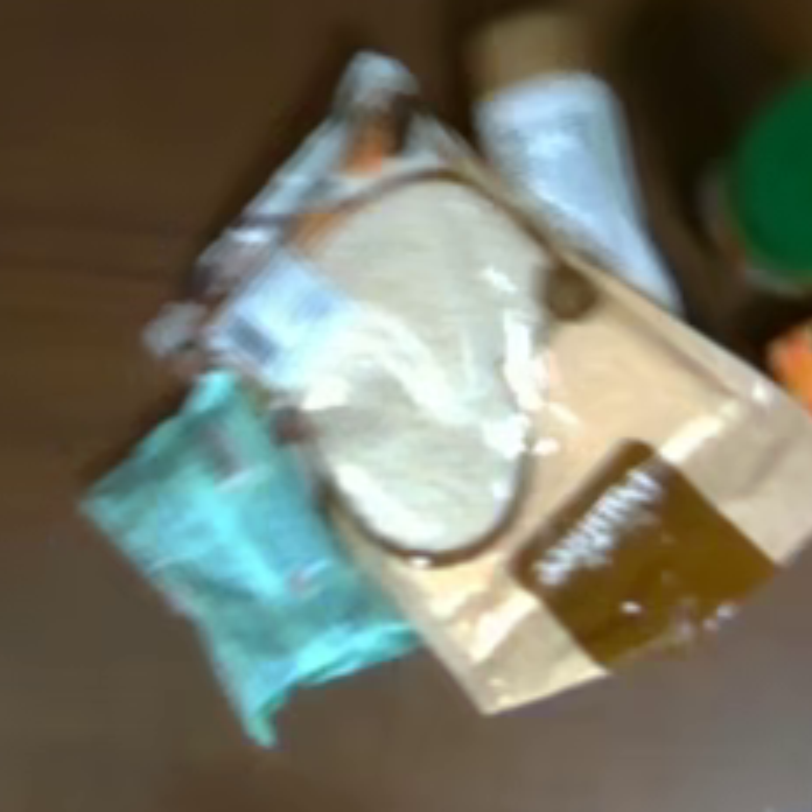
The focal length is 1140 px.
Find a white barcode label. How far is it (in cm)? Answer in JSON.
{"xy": [288, 313], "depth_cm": 45.1}
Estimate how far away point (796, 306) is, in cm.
43.9
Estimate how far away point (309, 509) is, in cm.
44.4
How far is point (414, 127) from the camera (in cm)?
43.4
